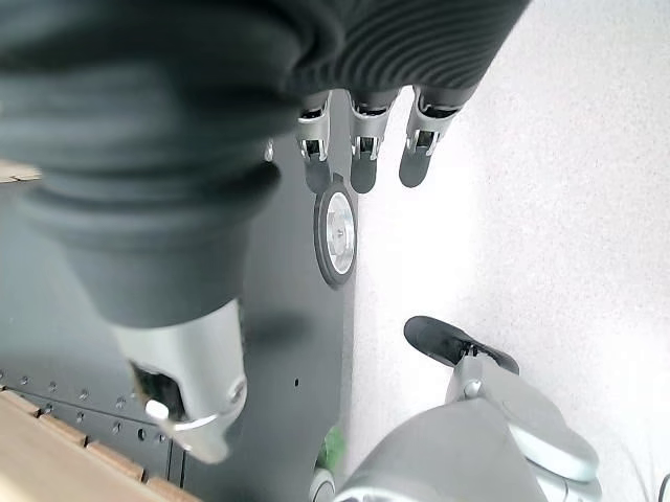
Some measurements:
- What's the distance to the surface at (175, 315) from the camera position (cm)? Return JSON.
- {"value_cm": 6.4}
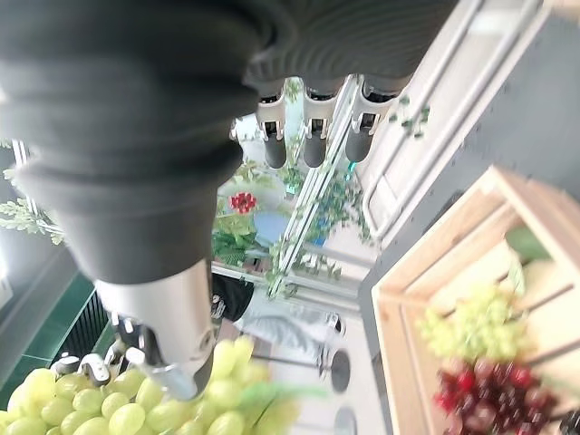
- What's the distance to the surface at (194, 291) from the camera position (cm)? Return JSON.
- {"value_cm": 7.6}
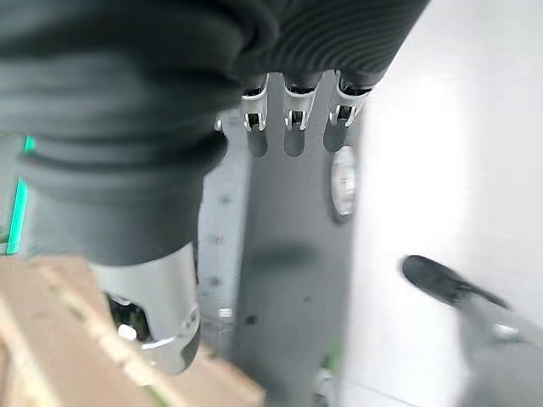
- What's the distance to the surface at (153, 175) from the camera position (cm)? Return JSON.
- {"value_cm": 5.4}
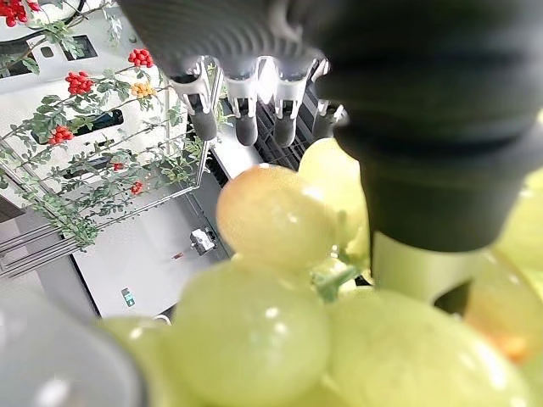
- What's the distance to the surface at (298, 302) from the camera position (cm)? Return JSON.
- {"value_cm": 9.1}
